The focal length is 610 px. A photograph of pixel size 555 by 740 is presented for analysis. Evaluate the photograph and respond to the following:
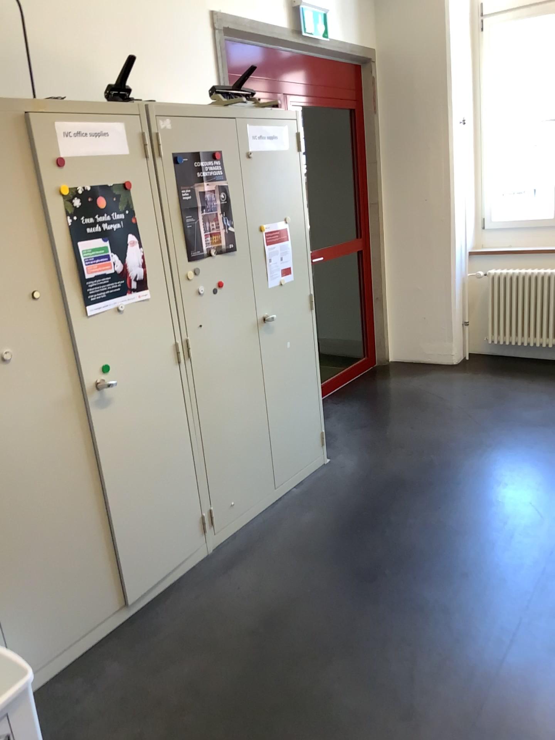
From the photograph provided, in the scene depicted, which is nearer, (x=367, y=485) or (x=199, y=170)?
(x=199, y=170)

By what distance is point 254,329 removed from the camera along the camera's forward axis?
116 inches

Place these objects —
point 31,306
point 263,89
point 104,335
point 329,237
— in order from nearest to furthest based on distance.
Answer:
point 31,306, point 104,335, point 263,89, point 329,237

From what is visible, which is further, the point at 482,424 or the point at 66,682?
the point at 482,424

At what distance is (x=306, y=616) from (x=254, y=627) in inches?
7.8

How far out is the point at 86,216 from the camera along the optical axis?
2086 mm

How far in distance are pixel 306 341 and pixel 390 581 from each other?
4.36ft

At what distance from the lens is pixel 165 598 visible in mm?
2461

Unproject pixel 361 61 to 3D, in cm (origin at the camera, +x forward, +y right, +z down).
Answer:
(447, 62, -220)

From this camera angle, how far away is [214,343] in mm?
2725

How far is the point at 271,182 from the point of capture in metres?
2.96

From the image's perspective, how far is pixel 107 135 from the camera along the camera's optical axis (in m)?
2.13

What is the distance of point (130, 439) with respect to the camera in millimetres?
2355

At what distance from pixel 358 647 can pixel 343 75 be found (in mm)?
3843

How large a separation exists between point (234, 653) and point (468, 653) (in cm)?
80

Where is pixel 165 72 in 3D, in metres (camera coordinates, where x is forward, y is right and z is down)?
(2.99, -0.54, -1.41)

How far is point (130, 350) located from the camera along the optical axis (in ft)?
7.60

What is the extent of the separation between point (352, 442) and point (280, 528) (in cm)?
103

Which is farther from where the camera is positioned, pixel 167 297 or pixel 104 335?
pixel 167 297

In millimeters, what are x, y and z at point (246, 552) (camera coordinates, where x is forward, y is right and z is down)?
(2734, -136, 850)

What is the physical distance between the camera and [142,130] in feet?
7.46

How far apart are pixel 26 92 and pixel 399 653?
2.48 metres

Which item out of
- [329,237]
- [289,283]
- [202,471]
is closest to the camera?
[202,471]
